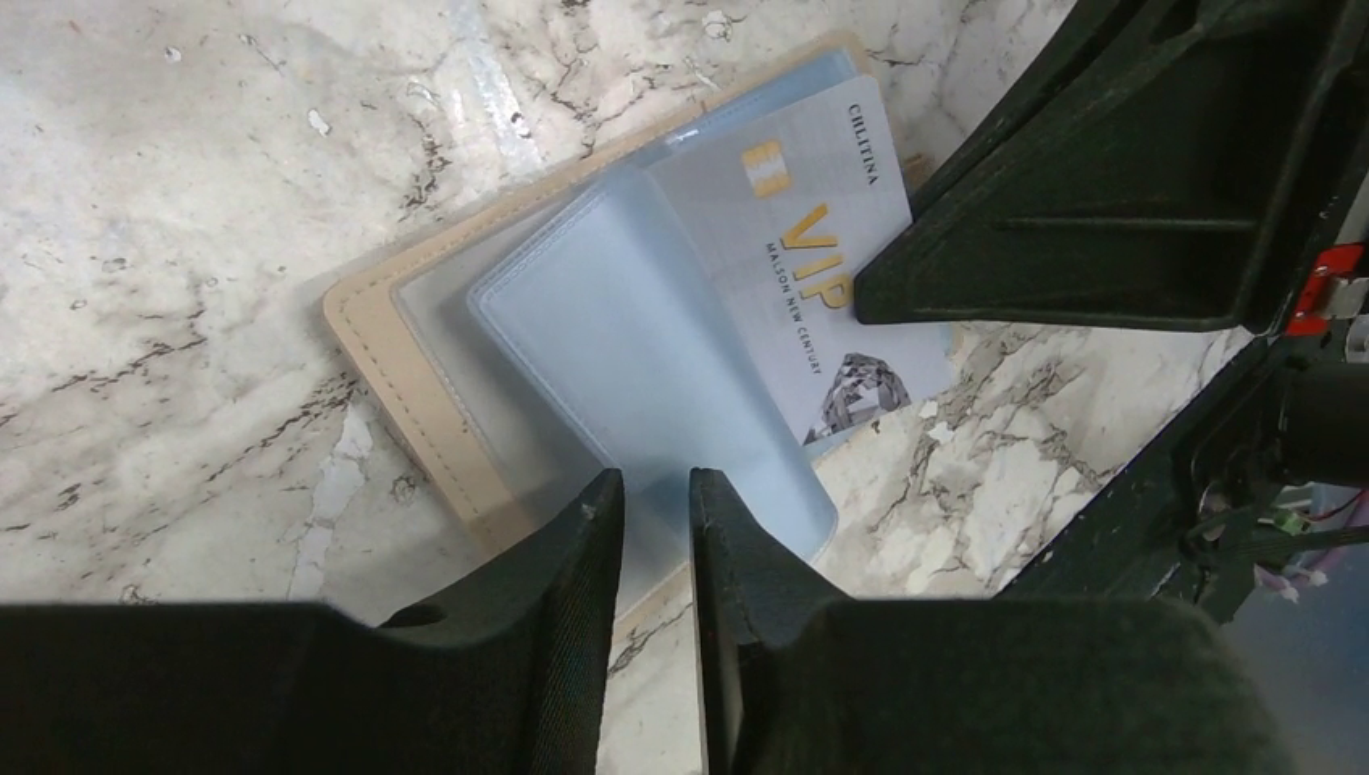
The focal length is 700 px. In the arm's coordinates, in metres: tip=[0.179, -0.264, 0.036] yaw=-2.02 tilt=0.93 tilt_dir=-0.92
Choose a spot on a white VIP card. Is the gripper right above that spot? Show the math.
White VIP card: pixel (787, 194)
Where the gripper would land: (643, 478)
Error right in the picture ≈ 0.032 m
Error up in the picture ≈ 0.063 m
Picture right, in the arm's axes = (cos(yaw), sin(yaw)) = (cos(-2.02), sin(-2.02)) = (-0.434, -0.901)
Picture up, in the arm's axes = (-sin(yaw), cos(yaw)) = (0.901, -0.434)
Move = error right × picture right + error up × picture up = 0.032 × (-0.434, -0.901) + 0.063 × (0.901, -0.434) = (0.043, -0.056) m
Target = tip + move = (0.179, -0.264) + (0.043, -0.056) = (0.222, -0.320) m
Length of the move = √(0.043² + (-0.056)²) = 0.071 m
Lined up (within 0.02 m)? 0.071 ≥ 0.02, so no
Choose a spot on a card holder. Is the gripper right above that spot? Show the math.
Card holder: pixel (601, 314)
Where the gripper would land: (643, 478)
Error right in the picture ≈ -0.010 m
Error up in the picture ≈ 0.035 m
Picture right, in the arm's axes = (cos(yaw), sin(yaw)) = (cos(-2.02), sin(-2.02)) = (-0.434, -0.901)
Picture up, in the arm's axes = (-sin(yaw), cos(yaw)) = (0.901, -0.434)
Move = error right × picture right + error up × picture up = -0.010 × (-0.434, -0.901) + 0.035 × (0.901, -0.434) = (0.036, -0.006) m
Target = tip + move = (0.179, -0.264) + (0.036, -0.006) = (0.215, -0.270) m
Length of the move = √(0.036² + (-0.006)²) = 0.036 m
Lined up (within 0.02 m)? 0.036 ≥ 0.02, so no
